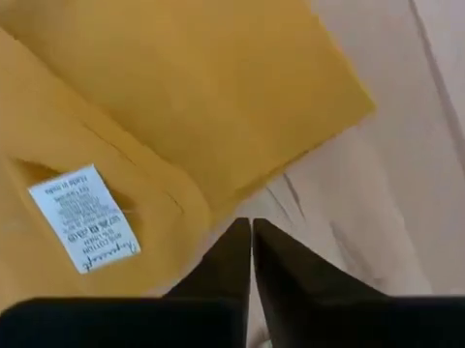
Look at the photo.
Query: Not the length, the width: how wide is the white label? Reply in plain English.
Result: Around 0.030 m, I'd say.
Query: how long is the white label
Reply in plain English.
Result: Estimated 0.045 m.
